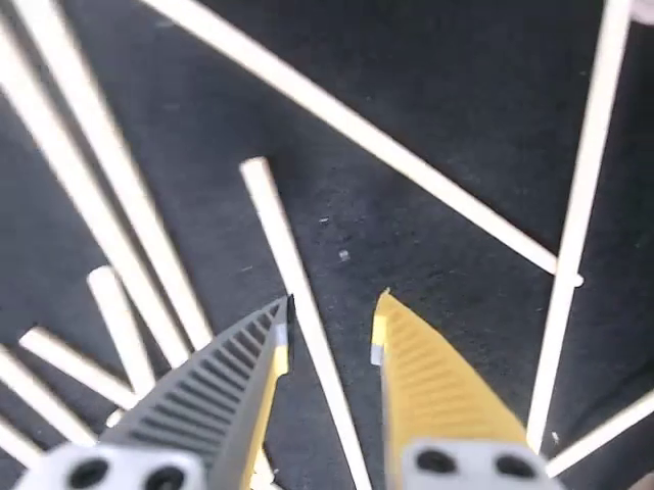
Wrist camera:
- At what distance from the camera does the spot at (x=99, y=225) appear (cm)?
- 14.3 centimetres
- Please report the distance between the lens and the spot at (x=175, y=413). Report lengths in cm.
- 8.7 centimetres
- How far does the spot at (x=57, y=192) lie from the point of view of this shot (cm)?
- 13.8 centimetres
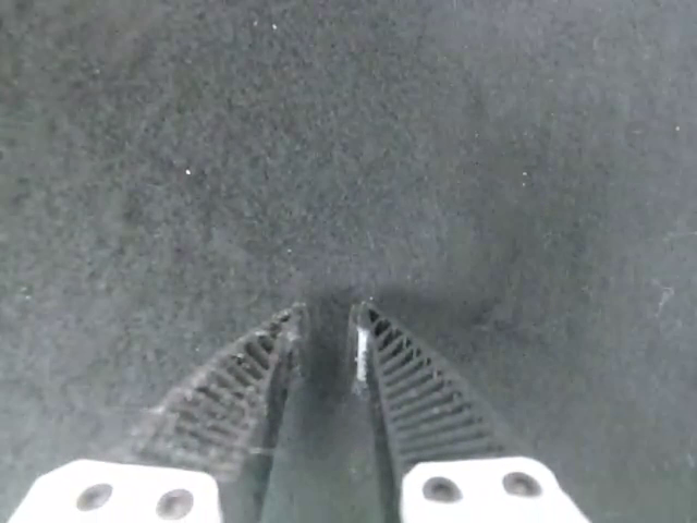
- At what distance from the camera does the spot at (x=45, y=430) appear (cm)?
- 12.6 centimetres
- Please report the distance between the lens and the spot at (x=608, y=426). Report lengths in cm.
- 16.0 centimetres
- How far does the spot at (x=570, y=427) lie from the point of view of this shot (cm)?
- 15.7 centimetres
